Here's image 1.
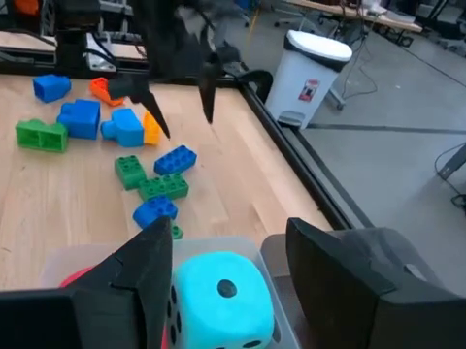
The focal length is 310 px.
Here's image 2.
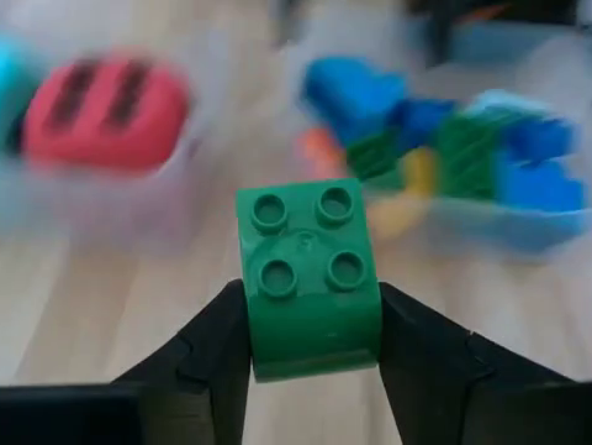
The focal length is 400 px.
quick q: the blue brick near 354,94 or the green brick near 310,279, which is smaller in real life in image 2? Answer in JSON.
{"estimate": "green brick"}
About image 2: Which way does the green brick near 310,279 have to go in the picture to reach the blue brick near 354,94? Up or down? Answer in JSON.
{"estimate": "up"}
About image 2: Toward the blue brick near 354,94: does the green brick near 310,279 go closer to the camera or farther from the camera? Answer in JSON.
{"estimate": "farther"}
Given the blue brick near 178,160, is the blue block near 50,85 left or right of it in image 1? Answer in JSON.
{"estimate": "left"}
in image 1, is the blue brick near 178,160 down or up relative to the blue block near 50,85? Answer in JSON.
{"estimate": "down"}
